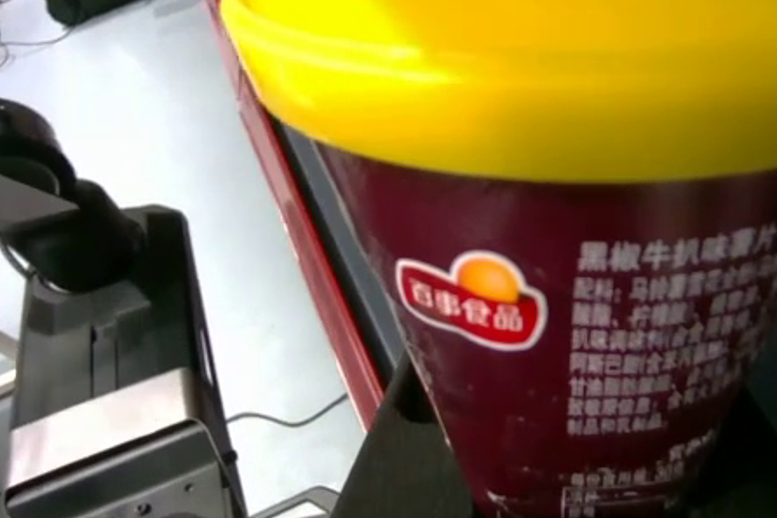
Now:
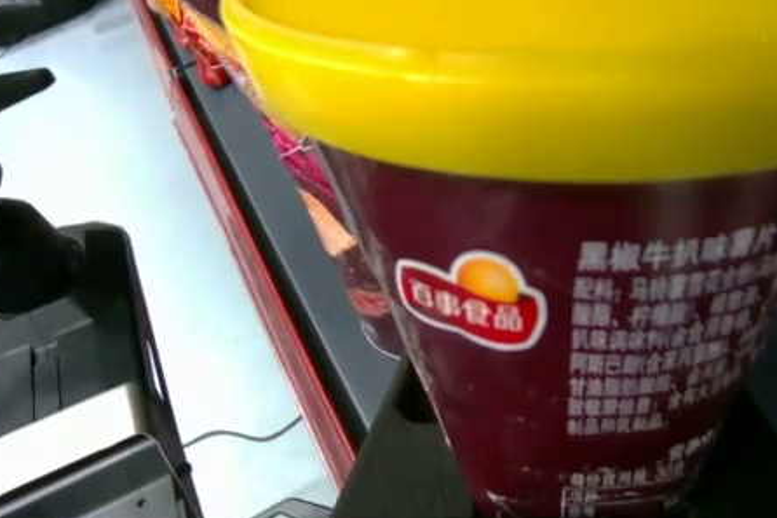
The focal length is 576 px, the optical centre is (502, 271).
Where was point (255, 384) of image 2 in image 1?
[289, 371]
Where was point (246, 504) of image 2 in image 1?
[275, 490]
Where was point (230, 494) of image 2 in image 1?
[260, 477]
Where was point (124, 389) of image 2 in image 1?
[177, 374]
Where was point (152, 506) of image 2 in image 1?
[199, 492]
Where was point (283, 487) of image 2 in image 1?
[311, 474]
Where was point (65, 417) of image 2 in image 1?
[120, 397]
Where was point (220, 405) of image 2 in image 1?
[254, 388]
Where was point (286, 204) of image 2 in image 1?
hidden
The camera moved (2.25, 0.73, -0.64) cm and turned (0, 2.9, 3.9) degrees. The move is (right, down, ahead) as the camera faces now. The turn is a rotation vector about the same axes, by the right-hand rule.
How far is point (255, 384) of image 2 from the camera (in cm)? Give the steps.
Same point in image 1: (289, 371)
Lens distortion: small
With the camera's turn undone = (289, 371) rotated by (0, -2.9, -3.9) degrees = (263, 389)
Parallax in x = 263 − 255 = 8 px, too small to triangulate
Depth by eye ≈ 126.2 cm
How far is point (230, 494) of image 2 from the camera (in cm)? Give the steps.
Same point in image 1: (260, 477)
Lens distortion: small
With the camera's turn undone = (260, 477) rotated by (0, -2.9, -3.9) degrees = (240, 499)
Parallax in x = 240 − 230 = 10 px
Pixels from centre = 240 − 502 = -262 px
Depth = (focal length × move right − pixels from centre × move ahead) / parallax = (576 × 2.25 − (-262) × (-0.64)) / 10 = (1296 − 167.68) / 10 = 1128.32 / 10 = 112.8 cm
